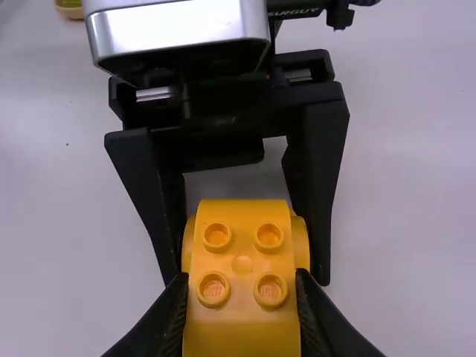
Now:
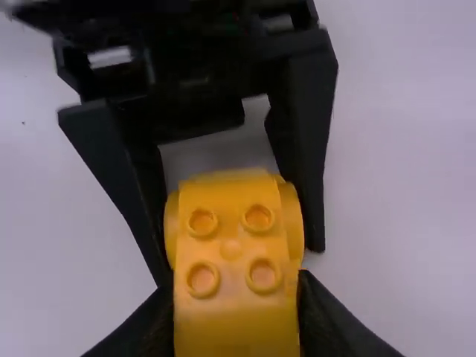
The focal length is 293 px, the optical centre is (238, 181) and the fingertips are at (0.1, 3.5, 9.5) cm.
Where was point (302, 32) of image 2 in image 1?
[319, 84]
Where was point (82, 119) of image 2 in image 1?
[124, 143]
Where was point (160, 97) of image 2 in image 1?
[191, 130]
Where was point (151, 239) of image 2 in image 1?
[169, 253]
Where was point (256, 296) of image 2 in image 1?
[263, 310]
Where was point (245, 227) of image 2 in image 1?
[256, 244]
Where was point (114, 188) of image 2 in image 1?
[143, 204]
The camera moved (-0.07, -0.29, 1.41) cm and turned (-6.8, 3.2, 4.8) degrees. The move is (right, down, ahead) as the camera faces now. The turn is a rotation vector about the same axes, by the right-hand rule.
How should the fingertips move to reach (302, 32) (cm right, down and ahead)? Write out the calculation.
Same point in image 1: (319, 84)
Lens distortion: small
Corrected for the turn = (319, 84) rotated by (6.8, -3.2, -4.8) degrees = (295, 39)
Shift in x = 295 - 302 = -7 px, too small to triangulate
Estimated depth: about 10.5 cm
Right of the camera = (x - centre x) * depth / focal length = (302 - 238) * 10.5 / 293 = 2.3 cm
Down from the camera = (y - centre y) * depth / focal length = (32 - 181) * 10.5 / 293 = -5.3 cm
Offset = (right, down, depth) - fingertips = (2.3, -5.3, 10.5) - (0.1, 3.5, 9.5) = (2.2, -8.8, 1.0) cm
Between the fingers? no
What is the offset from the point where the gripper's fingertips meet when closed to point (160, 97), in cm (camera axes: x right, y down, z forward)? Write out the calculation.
Same point in image 1: (191, 130)
Lens distortion: small
Corrected for the turn = (191, 130) rotated by (6.8, -3.2, -4.8) degrees = (167, 98)
Shift in x = 167 - 160 = 7 px, too small to triangulate
Estimated depth: about 11.3 cm
Right of the camera = (x - centre x) * depth / focal length = (160 - 238) * 11.3 / 293 = -3.0 cm
Down from the camera = (y - centre y) * depth / focal length = (97 - 181) * 11.3 / 293 = -3.2 cm
Offset = (right, down, depth) - fingertips = (-3.0, -3.2, 11.3) - (0.1, 3.5, 9.5) = (-3.1, -6.7, 1.8) cm
Between the fingers? no
